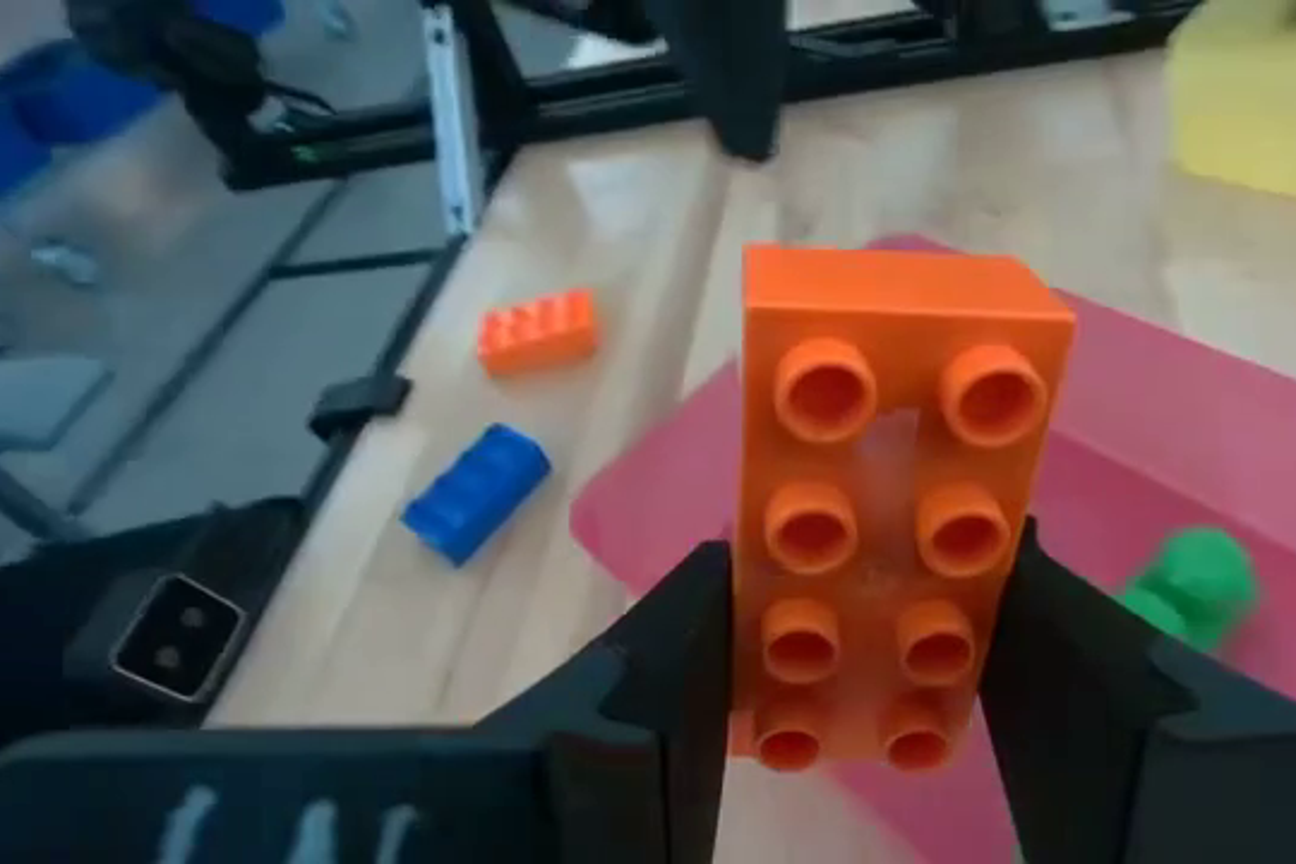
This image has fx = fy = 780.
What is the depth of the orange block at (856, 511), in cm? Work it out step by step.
True span ≈ 3.2 cm
Endpoints: (736, 506), (1026, 519)
Span in the image = sqrt((1026 - 736)^2 + (519 - 506)^2) = 290 px
Distance from the camera = focal length * true span / span in the image = 780 * 3.2 / 290 = 8.6 cm
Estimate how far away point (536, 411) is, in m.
0.407
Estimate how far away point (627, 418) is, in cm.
38.9
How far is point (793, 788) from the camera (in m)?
0.259
